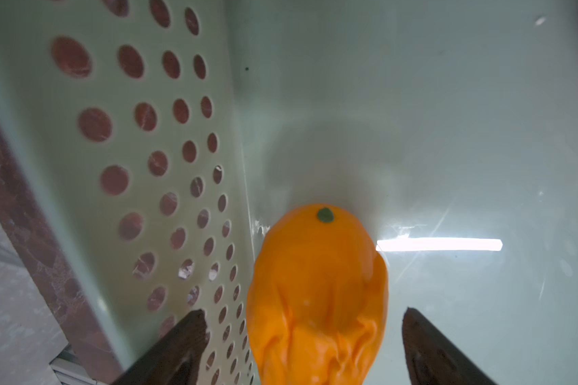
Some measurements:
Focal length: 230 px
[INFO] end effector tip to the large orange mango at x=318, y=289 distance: 0.8 in
